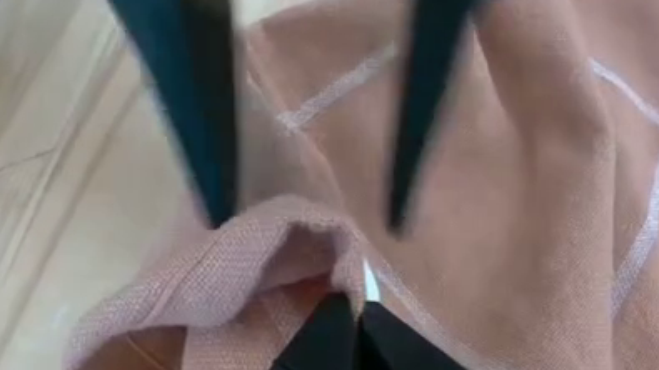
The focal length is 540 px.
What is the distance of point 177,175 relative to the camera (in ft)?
0.65

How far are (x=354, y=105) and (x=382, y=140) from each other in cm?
1.7

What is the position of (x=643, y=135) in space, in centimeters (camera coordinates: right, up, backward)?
(13.2, 2.0, -23.6)

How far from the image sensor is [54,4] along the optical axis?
21.9 cm

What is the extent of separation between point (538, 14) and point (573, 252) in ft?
0.31

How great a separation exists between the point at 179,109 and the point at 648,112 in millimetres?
216

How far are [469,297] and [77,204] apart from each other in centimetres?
14.1

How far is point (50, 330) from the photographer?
166 millimetres

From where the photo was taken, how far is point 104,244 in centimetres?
18.2

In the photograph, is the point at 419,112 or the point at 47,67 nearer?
the point at 419,112

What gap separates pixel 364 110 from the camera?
205 millimetres

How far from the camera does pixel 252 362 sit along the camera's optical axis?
0.12m

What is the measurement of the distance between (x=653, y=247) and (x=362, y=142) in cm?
12.1

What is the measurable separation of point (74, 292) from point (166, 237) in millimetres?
35

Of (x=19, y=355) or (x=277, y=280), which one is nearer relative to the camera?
(x=277, y=280)

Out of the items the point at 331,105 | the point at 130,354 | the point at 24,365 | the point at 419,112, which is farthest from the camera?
the point at 331,105

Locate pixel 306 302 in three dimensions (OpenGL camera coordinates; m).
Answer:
(-0.005, -0.026, -0.117)

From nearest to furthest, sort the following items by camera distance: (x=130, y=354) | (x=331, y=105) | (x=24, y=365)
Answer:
(x=130, y=354)
(x=24, y=365)
(x=331, y=105)

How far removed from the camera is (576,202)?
19.7 centimetres

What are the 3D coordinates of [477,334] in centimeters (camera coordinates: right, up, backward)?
(4.9, -5.0, -18.0)

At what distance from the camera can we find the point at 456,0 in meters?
0.10

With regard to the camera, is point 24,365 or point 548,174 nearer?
point 24,365

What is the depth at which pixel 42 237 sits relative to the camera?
179 millimetres
